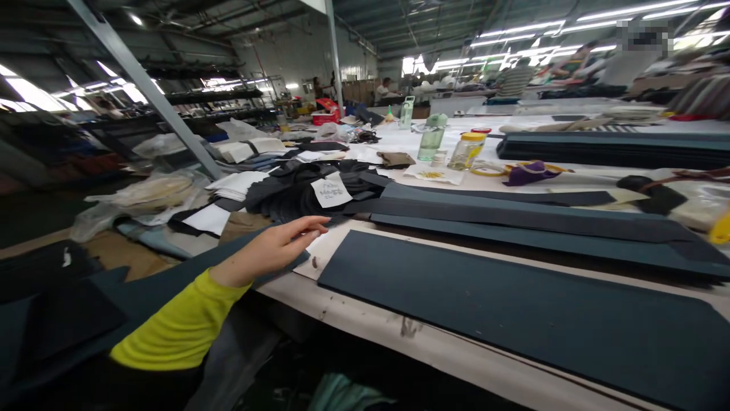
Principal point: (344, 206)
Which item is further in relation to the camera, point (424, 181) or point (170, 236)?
point (424, 181)

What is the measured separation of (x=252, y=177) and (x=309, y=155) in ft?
0.896

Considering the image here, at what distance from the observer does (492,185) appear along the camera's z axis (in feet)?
1.628

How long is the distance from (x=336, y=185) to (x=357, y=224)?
0.146m

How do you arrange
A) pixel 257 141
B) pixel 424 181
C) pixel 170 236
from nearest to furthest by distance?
1. pixel 170 236
2. pixel 424 181
3. pixel 257 141

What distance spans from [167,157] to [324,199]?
0.900 meters

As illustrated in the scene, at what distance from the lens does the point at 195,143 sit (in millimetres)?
573

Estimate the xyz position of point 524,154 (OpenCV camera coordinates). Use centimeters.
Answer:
(64.2, -24.5, 63.8)

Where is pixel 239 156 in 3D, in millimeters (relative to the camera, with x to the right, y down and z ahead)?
(-437, -279, 745)

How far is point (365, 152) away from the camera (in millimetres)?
810

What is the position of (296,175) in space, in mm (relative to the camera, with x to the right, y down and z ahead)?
(-137, -122, 515)

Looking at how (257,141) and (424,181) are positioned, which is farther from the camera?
(257,141)

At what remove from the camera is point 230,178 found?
59.0cm

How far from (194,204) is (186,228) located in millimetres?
130

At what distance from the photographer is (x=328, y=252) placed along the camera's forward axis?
336 mm

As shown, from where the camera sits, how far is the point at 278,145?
2.530ft

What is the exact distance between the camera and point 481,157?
2.272 feet

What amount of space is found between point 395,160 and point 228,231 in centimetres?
61.0

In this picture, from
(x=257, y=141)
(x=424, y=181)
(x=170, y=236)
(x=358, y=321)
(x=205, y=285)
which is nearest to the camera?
(x=205, y=285)

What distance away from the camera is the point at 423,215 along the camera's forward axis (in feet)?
1.195

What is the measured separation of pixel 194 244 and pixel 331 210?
1.030ft

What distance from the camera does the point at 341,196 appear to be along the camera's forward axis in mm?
442
